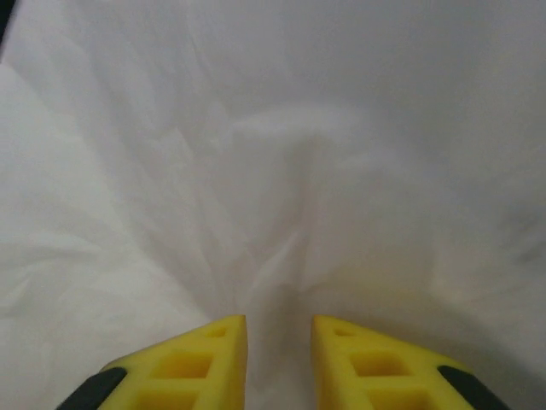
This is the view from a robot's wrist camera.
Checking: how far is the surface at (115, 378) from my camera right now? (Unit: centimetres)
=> approx. 6.0 cm
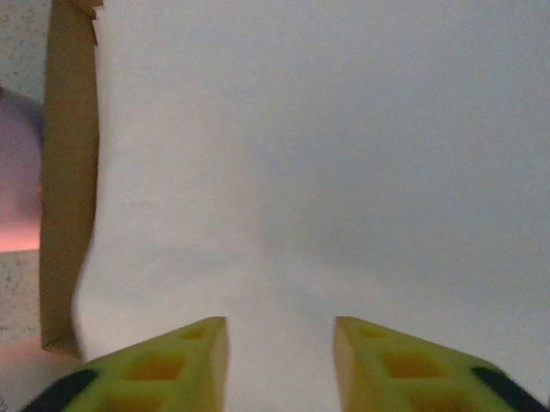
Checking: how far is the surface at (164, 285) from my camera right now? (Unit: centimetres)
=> approx. 20.5 cm
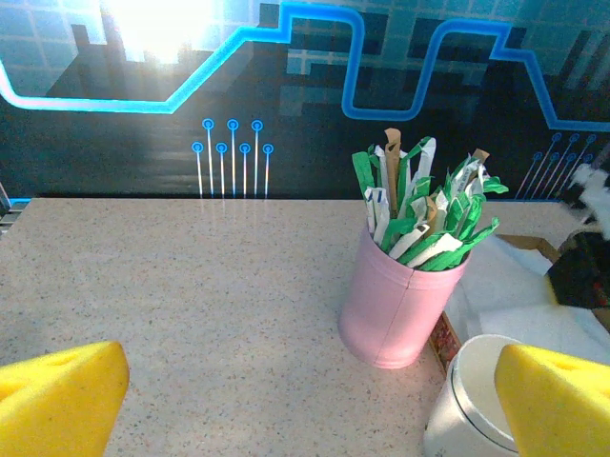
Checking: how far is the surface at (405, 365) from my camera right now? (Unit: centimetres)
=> approx. 41.3 cm
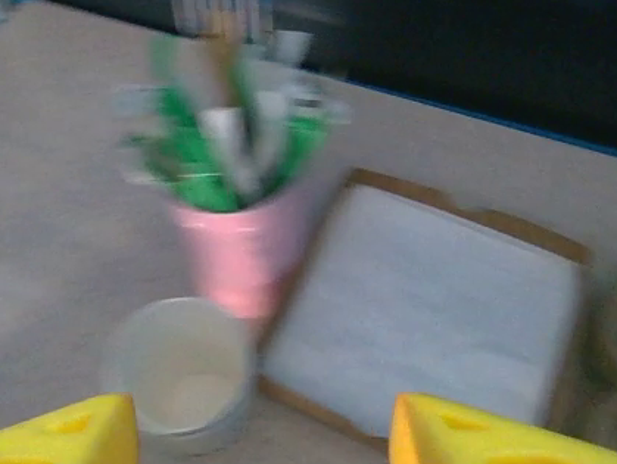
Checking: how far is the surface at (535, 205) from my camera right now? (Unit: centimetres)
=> approx. 58.4 cm
